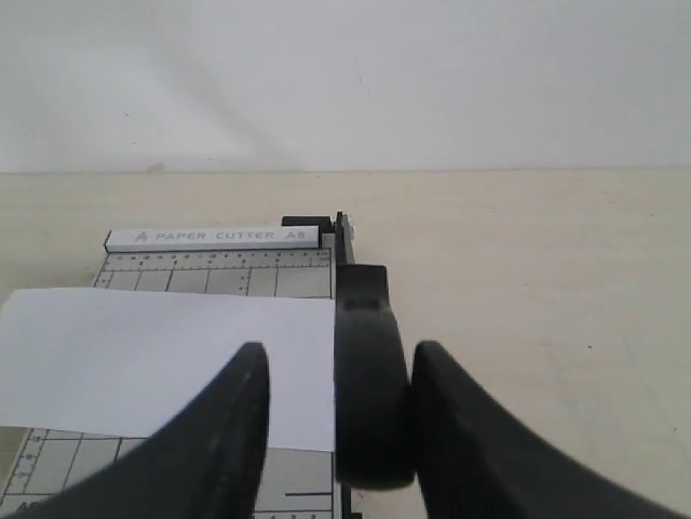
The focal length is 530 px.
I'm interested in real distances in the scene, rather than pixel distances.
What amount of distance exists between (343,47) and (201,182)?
20.0cm

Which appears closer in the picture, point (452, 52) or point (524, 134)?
point (452, 52)

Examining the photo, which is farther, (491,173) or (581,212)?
(491,173)

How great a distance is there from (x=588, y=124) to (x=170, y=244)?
0.398 m

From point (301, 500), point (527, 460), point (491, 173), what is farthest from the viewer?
point (491, 173)

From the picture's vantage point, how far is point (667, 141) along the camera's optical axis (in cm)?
52.5

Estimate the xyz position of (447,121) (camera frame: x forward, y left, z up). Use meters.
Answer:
(0.511, -0.100, 0.111)

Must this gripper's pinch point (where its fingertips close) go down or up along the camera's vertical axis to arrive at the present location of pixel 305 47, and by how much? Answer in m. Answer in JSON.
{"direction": "up", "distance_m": 0.196}

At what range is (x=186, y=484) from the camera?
65 millimetres

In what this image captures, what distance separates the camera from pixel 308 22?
444 mm

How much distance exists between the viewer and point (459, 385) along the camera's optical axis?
0.095 meters

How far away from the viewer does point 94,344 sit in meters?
0.346

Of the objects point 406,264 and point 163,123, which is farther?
point 163,123

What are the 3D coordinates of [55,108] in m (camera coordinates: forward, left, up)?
(0.505, 0.270, 0.121)

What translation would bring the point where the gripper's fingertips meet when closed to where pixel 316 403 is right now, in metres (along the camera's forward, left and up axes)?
(0.192, 0.015, -0.065)

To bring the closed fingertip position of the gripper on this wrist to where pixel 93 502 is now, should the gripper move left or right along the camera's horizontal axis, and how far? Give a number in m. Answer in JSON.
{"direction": "left", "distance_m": 0.028}

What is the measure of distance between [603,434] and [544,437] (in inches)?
1.44

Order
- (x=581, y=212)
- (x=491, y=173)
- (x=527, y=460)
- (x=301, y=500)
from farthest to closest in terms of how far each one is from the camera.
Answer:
(x=491, y=173) → (x=581, y=212) → (x=301, y=500) → (x=527, y=460)

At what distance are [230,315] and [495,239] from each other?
0.799 ft

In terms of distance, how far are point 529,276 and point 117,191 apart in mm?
399

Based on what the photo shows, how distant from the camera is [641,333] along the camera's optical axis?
39.2 centimetres

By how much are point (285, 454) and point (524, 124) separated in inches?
14.86

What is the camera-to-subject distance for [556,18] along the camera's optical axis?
17.38 inches

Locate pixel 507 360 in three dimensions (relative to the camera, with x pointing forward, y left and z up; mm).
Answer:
(377, -116, -87)

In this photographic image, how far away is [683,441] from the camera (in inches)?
12.98

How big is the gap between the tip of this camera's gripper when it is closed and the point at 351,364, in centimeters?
0.4

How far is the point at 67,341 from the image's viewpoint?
1.143 feet
